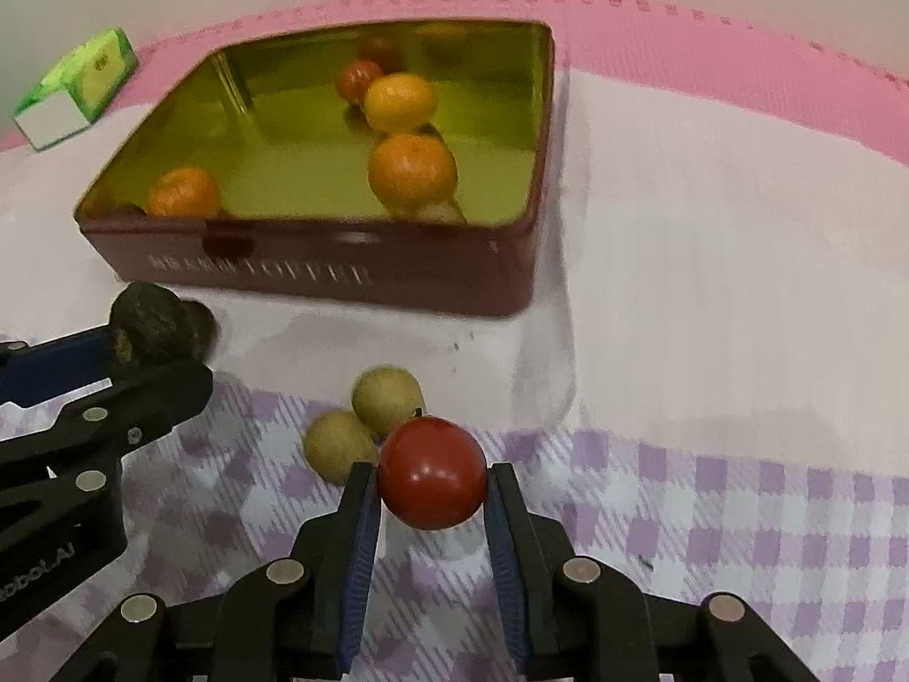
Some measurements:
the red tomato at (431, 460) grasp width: 0.026 m.
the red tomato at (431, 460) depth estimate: 0.112 m.
